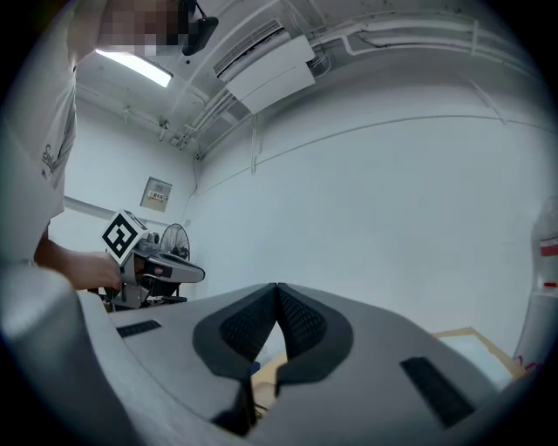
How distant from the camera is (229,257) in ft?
4.17

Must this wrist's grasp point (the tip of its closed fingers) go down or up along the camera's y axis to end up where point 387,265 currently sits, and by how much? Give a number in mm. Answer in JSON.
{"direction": "down", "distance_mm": 186}

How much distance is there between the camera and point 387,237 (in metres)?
0.60

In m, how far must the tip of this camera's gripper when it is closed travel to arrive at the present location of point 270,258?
0.92

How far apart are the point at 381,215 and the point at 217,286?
1625mm

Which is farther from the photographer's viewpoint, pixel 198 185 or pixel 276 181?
pixel 198 185

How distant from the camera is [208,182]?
2002 millimetres

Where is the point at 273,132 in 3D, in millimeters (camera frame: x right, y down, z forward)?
(-78, -1039, 1390)

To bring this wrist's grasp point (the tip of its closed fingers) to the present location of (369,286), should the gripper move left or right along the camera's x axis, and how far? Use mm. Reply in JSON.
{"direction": "right", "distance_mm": 493}

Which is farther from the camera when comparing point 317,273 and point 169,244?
point 169,244

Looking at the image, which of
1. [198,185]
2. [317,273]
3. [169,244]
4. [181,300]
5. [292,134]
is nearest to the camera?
[317,273]

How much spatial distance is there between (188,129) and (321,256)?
2722 mm

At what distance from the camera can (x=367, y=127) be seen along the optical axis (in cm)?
76.4

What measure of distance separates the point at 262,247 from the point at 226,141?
2033 mm

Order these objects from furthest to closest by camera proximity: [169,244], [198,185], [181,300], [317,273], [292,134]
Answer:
1. [198,185]
2. [169,244]
3. [292,134]
4. [181,300]
5. [317,273]

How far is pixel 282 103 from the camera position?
4.834 feet

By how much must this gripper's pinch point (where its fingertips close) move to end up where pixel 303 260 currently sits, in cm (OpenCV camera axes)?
(16.5, 21.6, 73.6)

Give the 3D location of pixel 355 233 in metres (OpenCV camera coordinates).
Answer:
(0.439, 0.079, 0.703)

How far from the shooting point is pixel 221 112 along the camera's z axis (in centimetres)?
154.1

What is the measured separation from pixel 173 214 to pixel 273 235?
2149 mm

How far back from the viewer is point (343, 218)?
76.1 cm

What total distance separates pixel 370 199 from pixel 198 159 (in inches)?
122.86

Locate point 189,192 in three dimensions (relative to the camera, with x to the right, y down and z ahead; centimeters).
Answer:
(-178.5, -56.2, 227.9)

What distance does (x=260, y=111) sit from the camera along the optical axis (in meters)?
1.73

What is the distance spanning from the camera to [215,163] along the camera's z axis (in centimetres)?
204.4

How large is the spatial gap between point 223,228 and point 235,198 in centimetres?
37.7

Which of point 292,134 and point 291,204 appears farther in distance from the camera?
point 292,134
